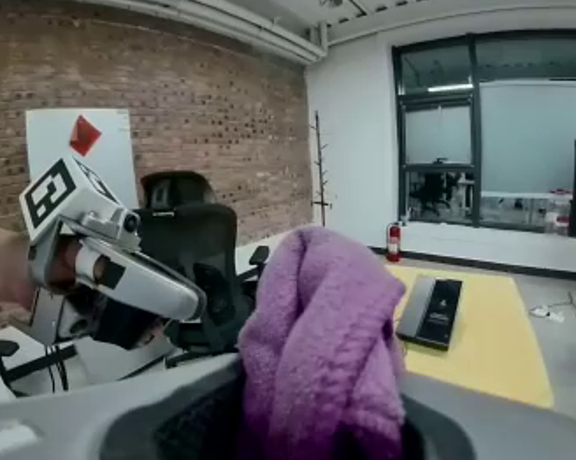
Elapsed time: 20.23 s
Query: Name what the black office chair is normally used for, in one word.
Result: Sitting
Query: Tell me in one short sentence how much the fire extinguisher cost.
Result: I can't tell the fire extinguisher's price from the photo.
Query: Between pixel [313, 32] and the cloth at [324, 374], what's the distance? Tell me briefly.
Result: Approximately 3.45 m.
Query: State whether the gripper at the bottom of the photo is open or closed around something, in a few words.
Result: Closed on a cloth
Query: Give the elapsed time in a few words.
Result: 20.23 s
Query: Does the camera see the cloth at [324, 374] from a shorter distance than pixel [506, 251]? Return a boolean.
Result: True
